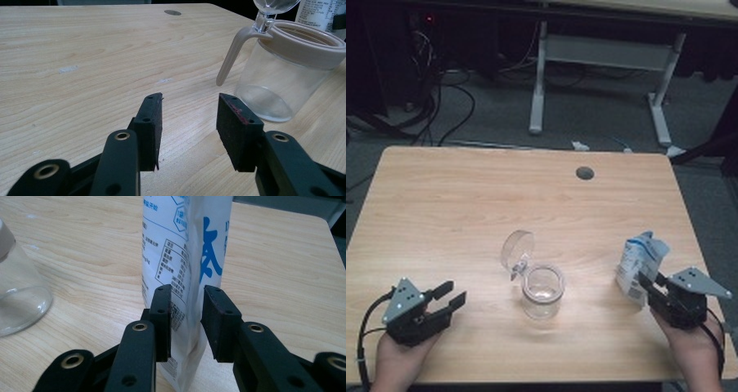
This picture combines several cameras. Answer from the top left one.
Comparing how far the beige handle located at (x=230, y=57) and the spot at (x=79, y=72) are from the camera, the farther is the spot at (x=79, y=72).
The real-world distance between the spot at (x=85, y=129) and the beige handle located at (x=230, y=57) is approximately 6.3 in.
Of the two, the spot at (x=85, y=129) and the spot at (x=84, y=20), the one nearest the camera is the spot at (x=85, y=129).
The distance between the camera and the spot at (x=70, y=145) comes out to 5.8 in.
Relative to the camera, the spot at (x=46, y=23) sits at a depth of 12.6 in.
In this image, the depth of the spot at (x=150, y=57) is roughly 11.1 in.
